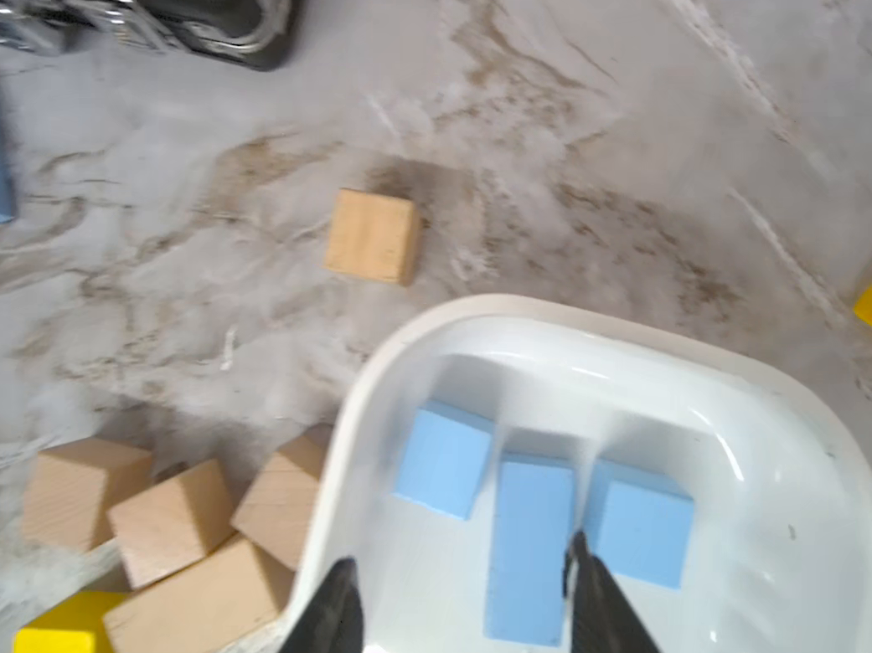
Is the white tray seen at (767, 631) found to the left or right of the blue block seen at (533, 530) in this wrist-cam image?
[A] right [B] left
A
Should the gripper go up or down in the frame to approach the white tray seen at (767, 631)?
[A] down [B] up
A
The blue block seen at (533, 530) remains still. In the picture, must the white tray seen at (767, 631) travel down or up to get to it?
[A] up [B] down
A
